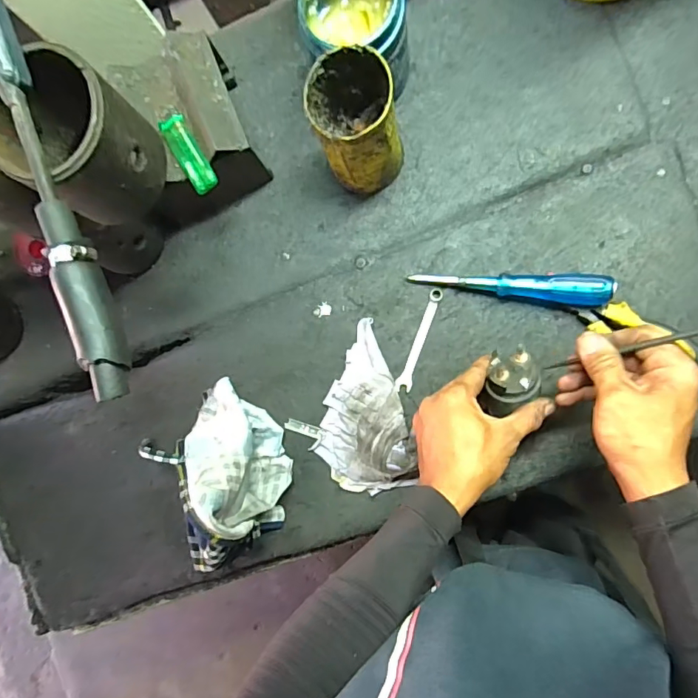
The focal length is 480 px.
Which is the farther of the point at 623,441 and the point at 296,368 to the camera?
the point at 296,368

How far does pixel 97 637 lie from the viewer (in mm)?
1531

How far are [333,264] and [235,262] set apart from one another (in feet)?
0.366

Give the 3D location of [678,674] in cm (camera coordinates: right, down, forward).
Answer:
(22.9, 22.6, 29.2)

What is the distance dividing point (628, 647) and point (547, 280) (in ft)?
1.045

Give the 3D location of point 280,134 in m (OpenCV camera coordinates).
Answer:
(-0.073, -0.225, 0.562)

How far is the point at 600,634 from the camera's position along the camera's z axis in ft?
1.065

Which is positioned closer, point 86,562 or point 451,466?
point 451,466

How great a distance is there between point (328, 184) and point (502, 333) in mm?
245

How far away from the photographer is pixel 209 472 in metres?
0.446

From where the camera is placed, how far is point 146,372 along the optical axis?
573 millimetres

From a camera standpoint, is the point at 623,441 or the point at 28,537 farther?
the point at 28,537

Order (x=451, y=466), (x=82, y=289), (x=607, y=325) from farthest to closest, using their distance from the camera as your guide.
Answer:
(x=607, y=325)
(x=451, y=466)
(x=82, y=289)

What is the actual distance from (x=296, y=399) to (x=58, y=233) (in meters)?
0.279

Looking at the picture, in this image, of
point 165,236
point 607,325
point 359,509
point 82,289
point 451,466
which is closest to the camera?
point 82,289

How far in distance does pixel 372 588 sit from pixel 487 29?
549mm

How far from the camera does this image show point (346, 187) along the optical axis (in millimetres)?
537

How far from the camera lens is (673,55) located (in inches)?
19.59

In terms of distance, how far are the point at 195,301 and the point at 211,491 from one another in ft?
0.758

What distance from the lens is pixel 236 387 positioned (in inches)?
21.43

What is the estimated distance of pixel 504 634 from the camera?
0.316m

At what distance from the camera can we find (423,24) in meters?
0.541

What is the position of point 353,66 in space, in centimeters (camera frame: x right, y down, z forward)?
(0.5, -24.3, 46.2)
